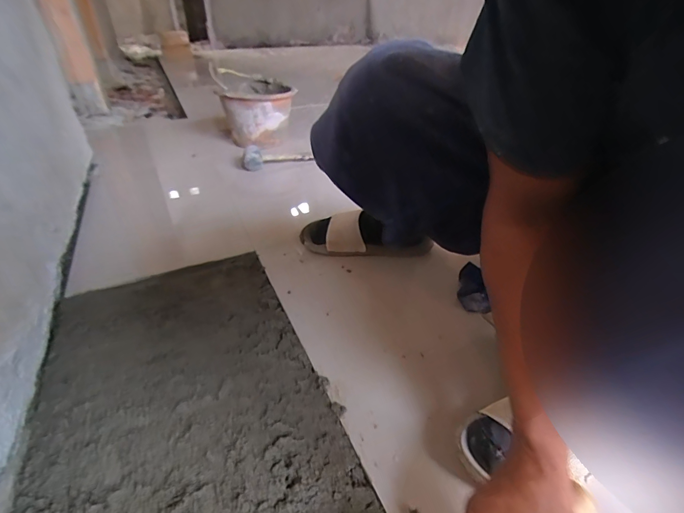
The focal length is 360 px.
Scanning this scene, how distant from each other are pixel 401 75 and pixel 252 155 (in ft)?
2.79

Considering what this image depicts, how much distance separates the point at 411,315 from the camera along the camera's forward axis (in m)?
0.63

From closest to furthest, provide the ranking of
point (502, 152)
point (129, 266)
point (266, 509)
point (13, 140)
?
point (502, 152) → point (266, 509) → point (13, 140) → point (129, 266)

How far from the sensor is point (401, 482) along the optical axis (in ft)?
1.31

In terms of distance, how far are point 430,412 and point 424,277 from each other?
0.28 metres

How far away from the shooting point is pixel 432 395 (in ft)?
1.61

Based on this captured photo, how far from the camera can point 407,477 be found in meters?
0.40

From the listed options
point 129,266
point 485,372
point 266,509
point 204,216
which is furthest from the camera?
point 204,216

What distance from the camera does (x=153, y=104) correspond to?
7.172ft

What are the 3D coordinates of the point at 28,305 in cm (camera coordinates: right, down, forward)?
(-44.1, 6.9, 50.7)

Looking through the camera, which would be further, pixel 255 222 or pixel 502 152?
pixel 255 222

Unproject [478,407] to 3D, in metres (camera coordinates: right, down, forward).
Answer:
(0.179, 0.199, 0.474)

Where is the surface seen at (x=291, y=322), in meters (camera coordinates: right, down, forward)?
(-0.084, 0.110, 0.602)

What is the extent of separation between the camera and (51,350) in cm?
54.9

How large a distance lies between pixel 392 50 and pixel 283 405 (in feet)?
1.44

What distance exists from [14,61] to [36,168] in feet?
0.72

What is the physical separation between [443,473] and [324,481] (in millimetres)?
135

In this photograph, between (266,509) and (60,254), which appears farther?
(60,254)

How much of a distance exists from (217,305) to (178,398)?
17.4cm

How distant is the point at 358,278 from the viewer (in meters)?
0.70

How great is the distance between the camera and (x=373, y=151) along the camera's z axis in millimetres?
391

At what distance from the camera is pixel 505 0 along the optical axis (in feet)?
0.69

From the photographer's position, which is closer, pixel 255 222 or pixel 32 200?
pixel 32 200
